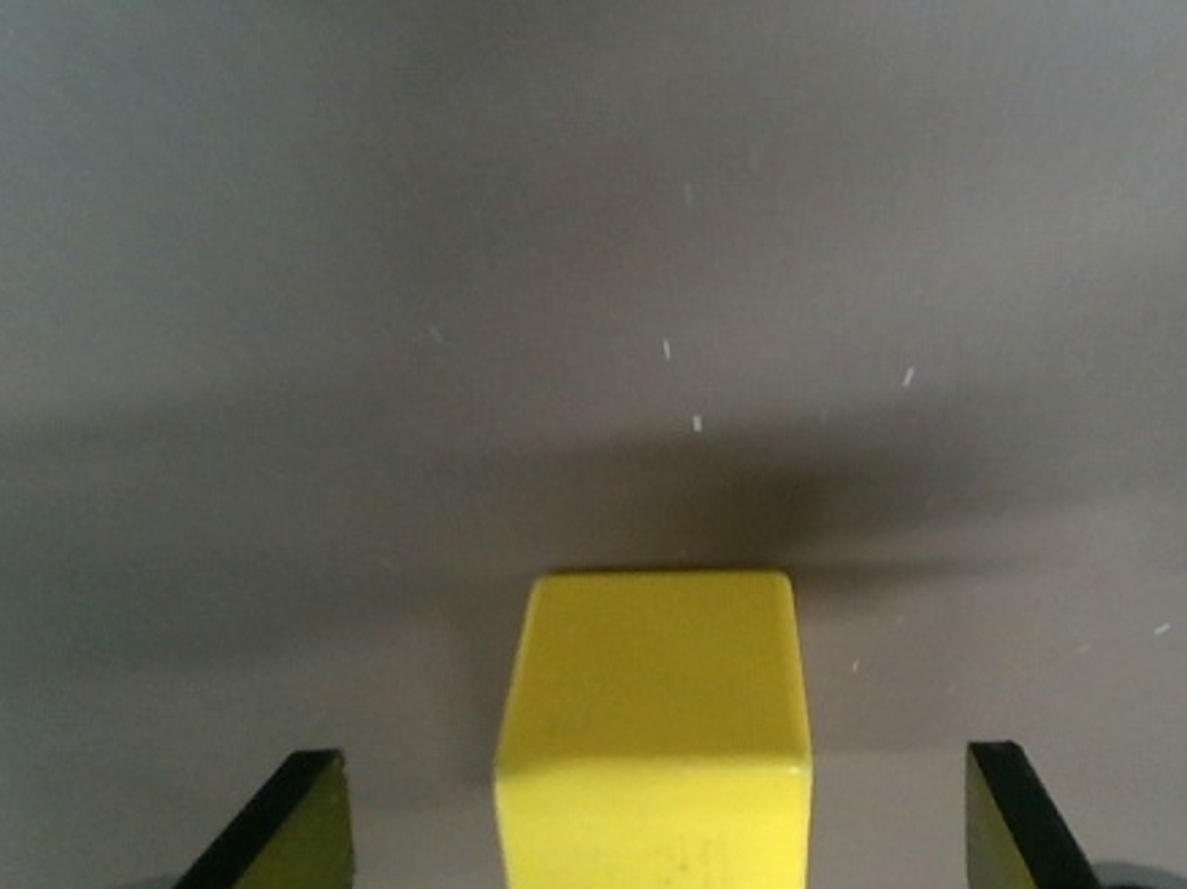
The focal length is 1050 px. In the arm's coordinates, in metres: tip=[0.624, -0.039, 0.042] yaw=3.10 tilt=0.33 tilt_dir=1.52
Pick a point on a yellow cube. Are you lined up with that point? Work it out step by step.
Yellow cube: pixel (651, 781)
Spot straight below the gripper: (663, 681)
Error right in the picture ≈ -0.002 m
Error up in the picture ≈ -0.007 m
Picture right, in the arm's axes = (cos(yaw), sin(yaw)) = (cos(3.10), sin(3.10)) = (-0.999, 0.042)
Picture up, in the arm's axes = (-sin(yaw), cos(yaw)) = (-0.042, -0.999)
Move = error right * picture right + error up * picture up = -0.002 * (-0.999, 0.042) + (-0.007) * (-0.042, -0.999) = (0.002, 0.007) m
New position = tip + move = (0.624, -0.039) + (0.002, 0.007) = (0.626, -0.032) m
Length of the move = sqrt(0.002^2 + 0.007^2) = 0.007 m
Lined up (within 0.02 m)? 0.007 < 0.02, so yes
